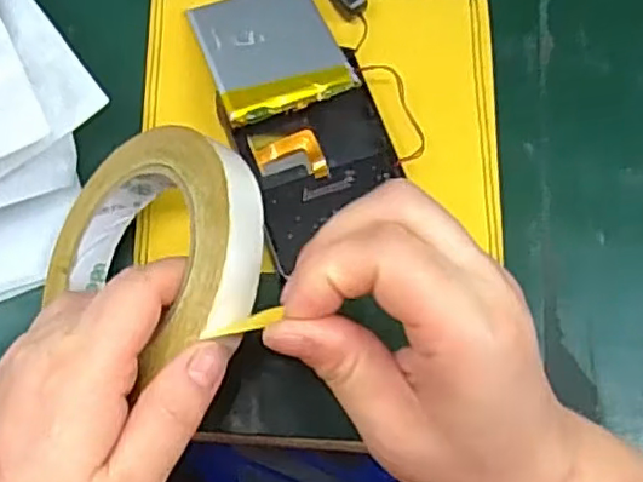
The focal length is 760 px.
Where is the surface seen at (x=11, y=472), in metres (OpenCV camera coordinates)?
(-0.100, 0.075, 0.238)

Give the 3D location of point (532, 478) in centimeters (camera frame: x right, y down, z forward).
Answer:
(6.8, 7.7, 25.5)

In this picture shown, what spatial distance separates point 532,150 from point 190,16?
0.182m

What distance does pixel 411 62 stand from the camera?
1.263 ft

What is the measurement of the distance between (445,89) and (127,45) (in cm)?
16.1

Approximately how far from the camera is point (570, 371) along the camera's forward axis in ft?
1.180

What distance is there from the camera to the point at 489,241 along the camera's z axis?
0.365 m

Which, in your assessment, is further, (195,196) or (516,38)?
(516,38)

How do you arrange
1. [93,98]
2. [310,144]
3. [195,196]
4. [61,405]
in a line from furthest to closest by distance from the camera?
[310,144], [93,98], [195,196], [61,405]

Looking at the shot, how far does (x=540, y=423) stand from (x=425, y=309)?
5.9cm

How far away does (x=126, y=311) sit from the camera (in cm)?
25.4

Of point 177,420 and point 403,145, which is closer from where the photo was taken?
point 177,420

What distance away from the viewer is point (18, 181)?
1.101ft

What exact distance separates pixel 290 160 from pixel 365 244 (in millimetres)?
141

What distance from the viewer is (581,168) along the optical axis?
0.384 metres

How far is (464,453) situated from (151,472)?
100 millimetres

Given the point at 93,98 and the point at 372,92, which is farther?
the point at 372,92

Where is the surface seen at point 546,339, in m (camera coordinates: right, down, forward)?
(0.103, 0.046, 0.363)

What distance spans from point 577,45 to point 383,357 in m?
0.231

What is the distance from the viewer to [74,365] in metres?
0.243

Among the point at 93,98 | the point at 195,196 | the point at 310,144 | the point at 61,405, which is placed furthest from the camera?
the point at 310,144

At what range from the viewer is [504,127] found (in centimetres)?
38.5

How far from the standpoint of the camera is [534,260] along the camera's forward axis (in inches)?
14.60
